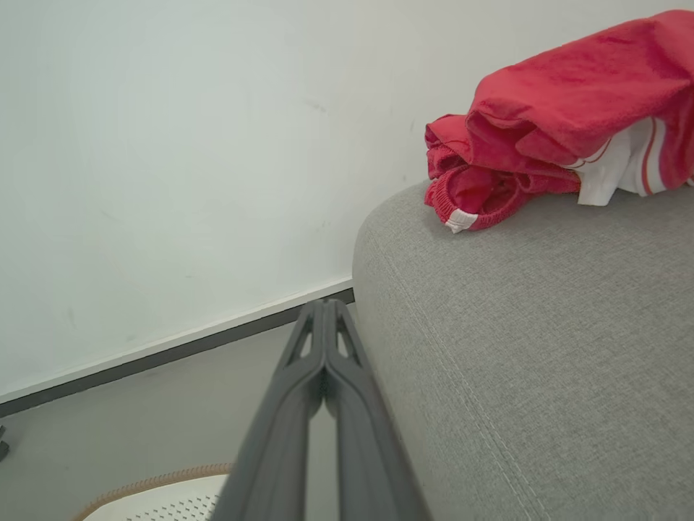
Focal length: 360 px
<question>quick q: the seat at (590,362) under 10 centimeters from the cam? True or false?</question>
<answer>False</answer>
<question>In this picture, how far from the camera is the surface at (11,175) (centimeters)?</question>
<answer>57.6</answer>
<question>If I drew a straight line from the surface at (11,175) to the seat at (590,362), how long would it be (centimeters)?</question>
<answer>84.1</answer>
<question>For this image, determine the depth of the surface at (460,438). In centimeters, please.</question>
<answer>21.7</answer>
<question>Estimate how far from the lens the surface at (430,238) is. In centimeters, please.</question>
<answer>34.7</answer>
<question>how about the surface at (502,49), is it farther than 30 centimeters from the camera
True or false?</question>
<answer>True</answer>
